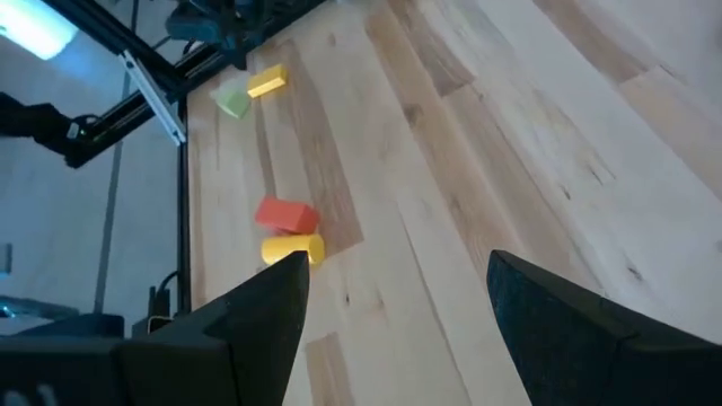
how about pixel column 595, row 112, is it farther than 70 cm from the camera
No
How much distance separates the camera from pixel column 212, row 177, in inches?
20.2 in
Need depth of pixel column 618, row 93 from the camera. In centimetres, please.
31.7 cm
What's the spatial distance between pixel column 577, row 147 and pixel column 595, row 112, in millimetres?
38 mm
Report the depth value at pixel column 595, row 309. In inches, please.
2.7 in
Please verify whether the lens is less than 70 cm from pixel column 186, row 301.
Yes
